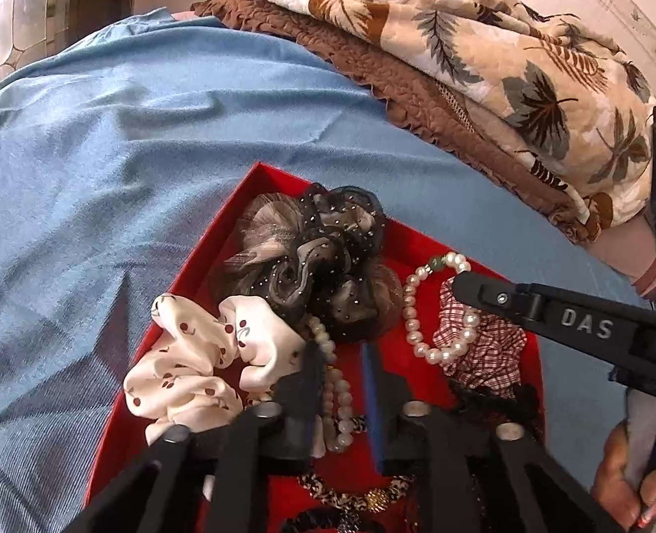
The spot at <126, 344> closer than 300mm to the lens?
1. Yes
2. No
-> 1
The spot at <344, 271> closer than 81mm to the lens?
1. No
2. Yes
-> 1
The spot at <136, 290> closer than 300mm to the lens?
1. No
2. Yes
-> 2
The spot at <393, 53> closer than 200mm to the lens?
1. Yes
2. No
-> 2
